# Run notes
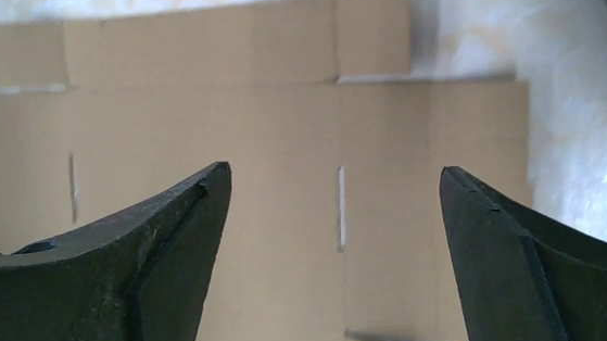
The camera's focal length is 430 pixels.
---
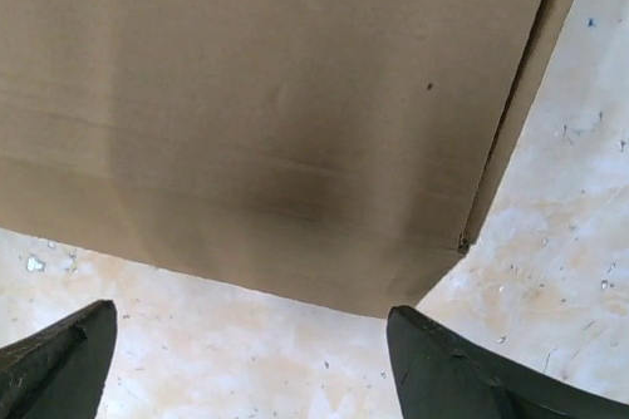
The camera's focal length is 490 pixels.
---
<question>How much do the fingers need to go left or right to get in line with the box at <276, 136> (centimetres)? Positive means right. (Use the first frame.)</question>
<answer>-4.4</answer>
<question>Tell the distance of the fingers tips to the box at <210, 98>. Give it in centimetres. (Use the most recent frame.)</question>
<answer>6.5</answer>
